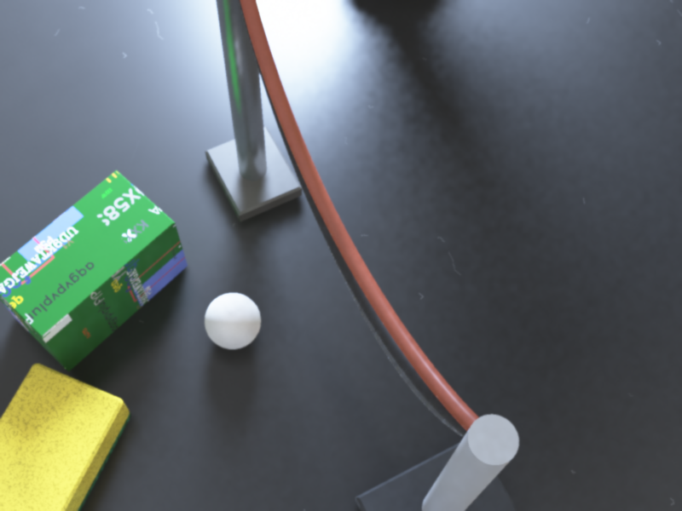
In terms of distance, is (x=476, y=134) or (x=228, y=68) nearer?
(x=228, y=68)

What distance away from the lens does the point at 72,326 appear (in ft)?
2.11

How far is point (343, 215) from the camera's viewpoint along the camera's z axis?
0.75 metres

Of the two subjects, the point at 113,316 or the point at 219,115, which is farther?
the point at 219,115

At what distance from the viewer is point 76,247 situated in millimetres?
647

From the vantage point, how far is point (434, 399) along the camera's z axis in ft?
1.69

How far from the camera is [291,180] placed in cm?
74.9

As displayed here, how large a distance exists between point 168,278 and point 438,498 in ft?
0.93

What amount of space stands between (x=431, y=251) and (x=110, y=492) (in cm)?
31.4

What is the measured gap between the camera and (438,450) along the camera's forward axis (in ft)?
2.20

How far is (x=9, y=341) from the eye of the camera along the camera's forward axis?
0.70 meters

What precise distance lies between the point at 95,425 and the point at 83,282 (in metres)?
0.10

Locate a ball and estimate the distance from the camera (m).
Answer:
(232, 321), 0.665 m

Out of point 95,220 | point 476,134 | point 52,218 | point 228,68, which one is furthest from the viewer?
point 476,134

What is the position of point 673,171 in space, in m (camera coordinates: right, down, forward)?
(0.292, -0.074, 0.782)

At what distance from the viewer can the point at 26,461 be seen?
2.037 ft

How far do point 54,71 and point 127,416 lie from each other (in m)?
0.34

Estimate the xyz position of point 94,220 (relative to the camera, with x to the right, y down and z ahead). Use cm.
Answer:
(-18.2, -2.6, 65.7)
